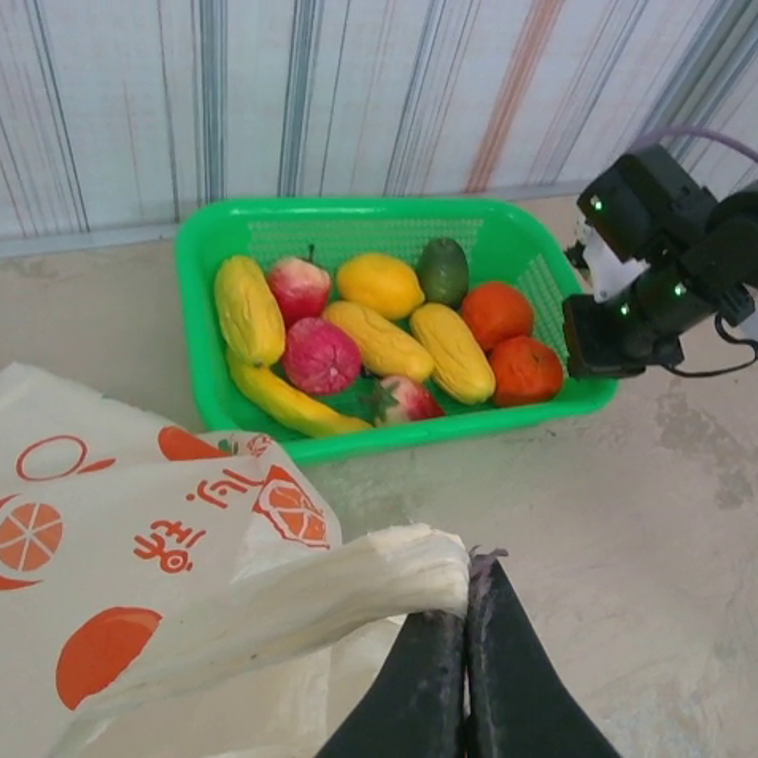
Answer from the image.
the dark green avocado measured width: 5.3 centimeters.
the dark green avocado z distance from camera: 63.4 centimeters.
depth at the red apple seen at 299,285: 57.8 centimeters.
